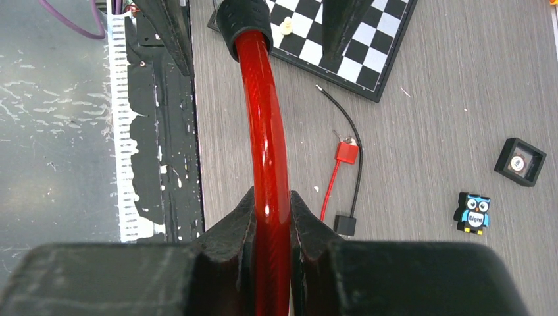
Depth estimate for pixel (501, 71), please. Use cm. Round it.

54

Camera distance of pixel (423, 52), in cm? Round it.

53

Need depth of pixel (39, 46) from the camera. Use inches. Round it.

18

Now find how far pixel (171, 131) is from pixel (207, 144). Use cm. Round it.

6

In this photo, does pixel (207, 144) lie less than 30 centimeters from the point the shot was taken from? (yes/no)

No.

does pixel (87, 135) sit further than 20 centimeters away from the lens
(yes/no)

Yes.

